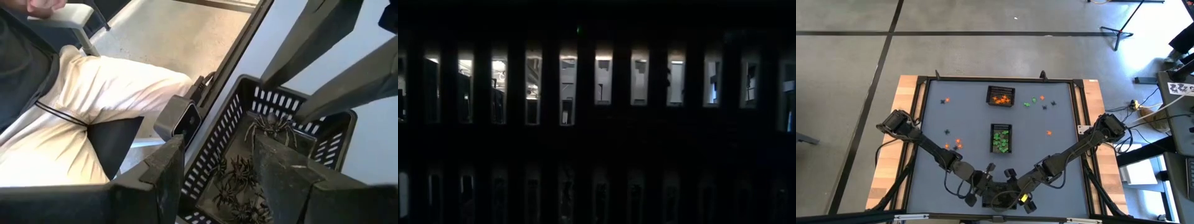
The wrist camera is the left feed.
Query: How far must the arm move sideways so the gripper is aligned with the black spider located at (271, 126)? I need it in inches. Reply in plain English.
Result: Roughly 2.9 inches right.
